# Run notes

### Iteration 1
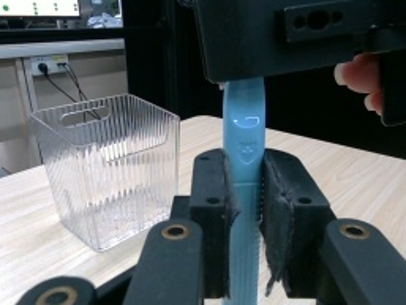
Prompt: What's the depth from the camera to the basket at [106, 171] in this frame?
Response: about 28.6 cm

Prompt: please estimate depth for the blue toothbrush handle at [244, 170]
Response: about 9.5 cm

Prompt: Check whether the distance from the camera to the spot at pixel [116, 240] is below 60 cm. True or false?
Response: true


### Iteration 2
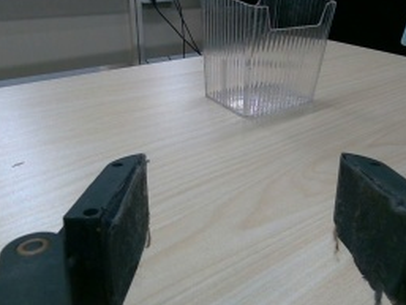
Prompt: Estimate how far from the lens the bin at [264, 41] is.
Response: about 30.1 cm

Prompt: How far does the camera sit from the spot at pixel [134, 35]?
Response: about 154.6 cm


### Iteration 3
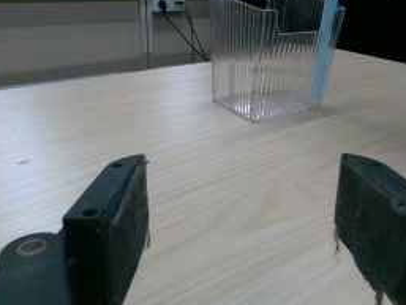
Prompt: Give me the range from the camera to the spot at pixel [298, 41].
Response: about 31.0 cm

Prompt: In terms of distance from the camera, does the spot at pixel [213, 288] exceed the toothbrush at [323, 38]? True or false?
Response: false

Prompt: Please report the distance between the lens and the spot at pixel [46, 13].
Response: about 132.9 cm

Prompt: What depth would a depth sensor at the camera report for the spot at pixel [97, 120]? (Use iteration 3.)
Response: about 33.1 cm

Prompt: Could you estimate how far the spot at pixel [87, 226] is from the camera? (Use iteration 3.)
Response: about 6.7 cm

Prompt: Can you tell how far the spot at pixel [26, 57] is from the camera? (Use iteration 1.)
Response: about 139.4 cm

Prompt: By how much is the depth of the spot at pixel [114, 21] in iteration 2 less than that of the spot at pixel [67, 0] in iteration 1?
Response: 23.0 cm

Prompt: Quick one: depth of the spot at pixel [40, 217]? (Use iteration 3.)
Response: about 20.4 cm

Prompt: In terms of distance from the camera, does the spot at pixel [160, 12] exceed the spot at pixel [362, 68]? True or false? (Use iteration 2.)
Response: true

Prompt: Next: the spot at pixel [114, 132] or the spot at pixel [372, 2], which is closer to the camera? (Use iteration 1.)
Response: the spot at pixel [372, 2]

